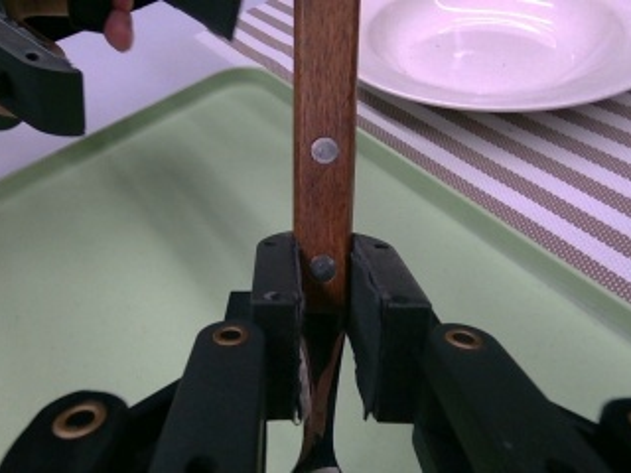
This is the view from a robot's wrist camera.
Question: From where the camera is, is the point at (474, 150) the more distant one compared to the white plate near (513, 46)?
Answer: no

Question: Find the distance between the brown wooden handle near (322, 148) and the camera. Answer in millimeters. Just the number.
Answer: 85

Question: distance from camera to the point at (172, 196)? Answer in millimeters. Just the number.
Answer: 255

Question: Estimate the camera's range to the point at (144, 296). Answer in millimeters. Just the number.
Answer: 211

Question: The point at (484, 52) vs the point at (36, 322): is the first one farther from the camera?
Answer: yes

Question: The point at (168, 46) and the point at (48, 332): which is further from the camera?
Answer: point at (168, 46)

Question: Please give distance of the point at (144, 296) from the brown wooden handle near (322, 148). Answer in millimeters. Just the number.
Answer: 160

